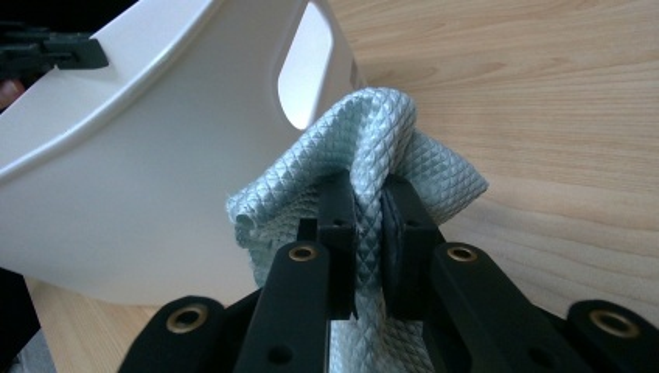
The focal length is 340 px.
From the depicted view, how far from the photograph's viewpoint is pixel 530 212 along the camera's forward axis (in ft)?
0.548

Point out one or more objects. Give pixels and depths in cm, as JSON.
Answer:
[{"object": "cloth", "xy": [381, 146], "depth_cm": 9.8}]

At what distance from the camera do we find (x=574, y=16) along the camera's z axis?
0.753ft

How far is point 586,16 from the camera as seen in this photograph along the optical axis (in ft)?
0.736

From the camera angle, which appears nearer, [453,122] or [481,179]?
[481,179]

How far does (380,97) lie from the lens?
0.333 feet

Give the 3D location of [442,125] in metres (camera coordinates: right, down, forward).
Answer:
(0.078, -0.042, 0.231)

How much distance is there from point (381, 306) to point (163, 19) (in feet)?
1.020

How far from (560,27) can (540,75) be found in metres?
0.048

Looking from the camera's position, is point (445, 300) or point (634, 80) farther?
point (634, 80)

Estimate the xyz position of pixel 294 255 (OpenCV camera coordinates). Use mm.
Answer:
(-7, 15, 73)

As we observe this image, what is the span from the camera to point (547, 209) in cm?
16.4

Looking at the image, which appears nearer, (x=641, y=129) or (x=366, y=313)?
(x=366, y=313)

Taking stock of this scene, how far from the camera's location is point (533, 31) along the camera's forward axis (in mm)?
240

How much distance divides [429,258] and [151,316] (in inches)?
10.32

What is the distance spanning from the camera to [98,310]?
304mm

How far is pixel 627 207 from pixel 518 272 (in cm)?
5.4

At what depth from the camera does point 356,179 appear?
0.098m
